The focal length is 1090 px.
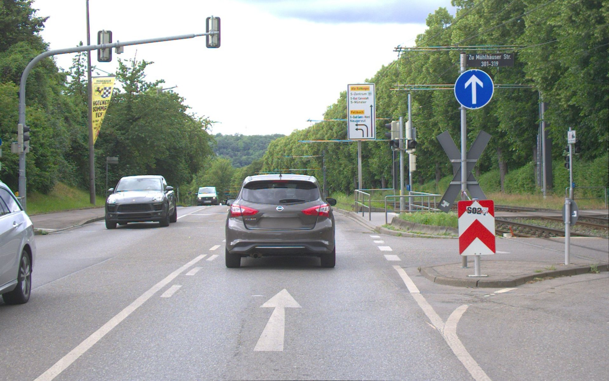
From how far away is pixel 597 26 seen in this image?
42.3m

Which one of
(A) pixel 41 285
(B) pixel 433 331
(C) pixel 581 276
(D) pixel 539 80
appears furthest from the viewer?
(D) pixel 539 80

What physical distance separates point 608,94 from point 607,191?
5.03 meters

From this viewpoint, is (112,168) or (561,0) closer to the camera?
(561,0)

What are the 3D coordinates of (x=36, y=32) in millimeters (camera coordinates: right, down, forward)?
(-13472, -7775, 55092)

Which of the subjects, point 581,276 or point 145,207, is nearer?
point 581,276

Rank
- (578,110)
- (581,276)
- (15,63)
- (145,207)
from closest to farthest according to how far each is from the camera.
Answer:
(581,276) < (145,207) < (578,110) < (15,63)

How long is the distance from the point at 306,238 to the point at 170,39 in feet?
58.5

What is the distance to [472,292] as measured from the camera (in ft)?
47.6

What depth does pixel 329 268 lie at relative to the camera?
1709cm

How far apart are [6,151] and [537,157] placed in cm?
3653

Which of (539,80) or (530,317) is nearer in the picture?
(530,317)

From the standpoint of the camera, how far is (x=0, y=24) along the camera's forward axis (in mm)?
52054

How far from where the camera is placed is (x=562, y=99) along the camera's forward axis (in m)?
49.7

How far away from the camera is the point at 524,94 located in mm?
57931

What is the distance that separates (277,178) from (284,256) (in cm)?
126

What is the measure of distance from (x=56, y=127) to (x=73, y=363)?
4025 centimetres

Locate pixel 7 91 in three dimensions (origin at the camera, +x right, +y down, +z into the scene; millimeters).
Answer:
(-12062, -3870, 44386)

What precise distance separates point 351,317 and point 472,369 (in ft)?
10.3

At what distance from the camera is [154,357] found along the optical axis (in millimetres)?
9030

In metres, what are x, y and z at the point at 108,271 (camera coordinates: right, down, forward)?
(-3.06, 1.33, 17.11)

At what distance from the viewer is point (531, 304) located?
12.6 meters

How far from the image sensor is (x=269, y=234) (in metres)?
16.4
